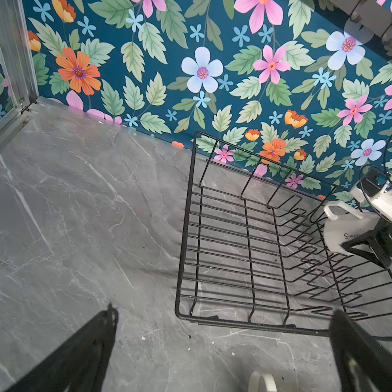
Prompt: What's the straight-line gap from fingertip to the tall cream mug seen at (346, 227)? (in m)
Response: About 0.425 m from the tall cream mug seen at (346, 227).

